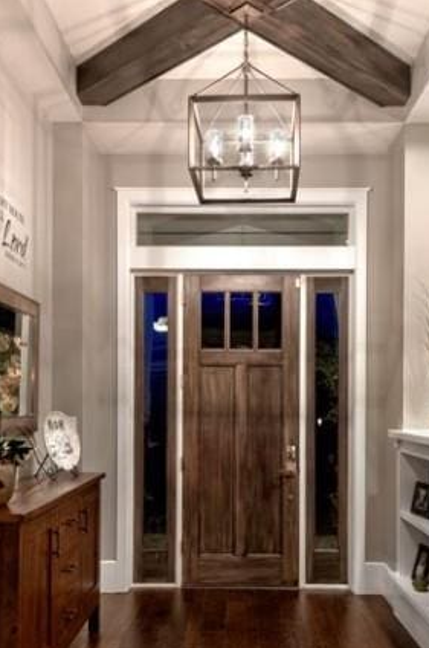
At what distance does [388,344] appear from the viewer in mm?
5183

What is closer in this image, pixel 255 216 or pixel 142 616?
pixel 142 616

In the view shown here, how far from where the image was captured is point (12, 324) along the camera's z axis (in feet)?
13.3

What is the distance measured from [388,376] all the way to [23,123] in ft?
9.32

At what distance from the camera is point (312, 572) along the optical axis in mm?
5161

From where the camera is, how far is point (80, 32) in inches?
178

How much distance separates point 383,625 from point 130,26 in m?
3.81

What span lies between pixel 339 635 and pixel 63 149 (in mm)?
3485

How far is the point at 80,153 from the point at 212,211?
3.30 ft

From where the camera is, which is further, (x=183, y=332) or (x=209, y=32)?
(x=183, y=332)

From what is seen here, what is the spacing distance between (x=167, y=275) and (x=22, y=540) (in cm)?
297

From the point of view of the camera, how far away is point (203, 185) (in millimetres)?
3661

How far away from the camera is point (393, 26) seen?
14.5 ft

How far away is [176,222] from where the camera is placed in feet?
17.9

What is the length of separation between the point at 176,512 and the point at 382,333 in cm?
192

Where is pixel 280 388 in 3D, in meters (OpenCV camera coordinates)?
(0.47, 0.47, 5.29)

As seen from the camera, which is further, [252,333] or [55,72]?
[252,333]

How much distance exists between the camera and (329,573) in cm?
516

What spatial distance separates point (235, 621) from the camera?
4322 mm

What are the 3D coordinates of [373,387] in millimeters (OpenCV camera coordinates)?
(1110, 446, 5177)

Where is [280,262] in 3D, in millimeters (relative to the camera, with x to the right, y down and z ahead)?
(462, -424, 5310)
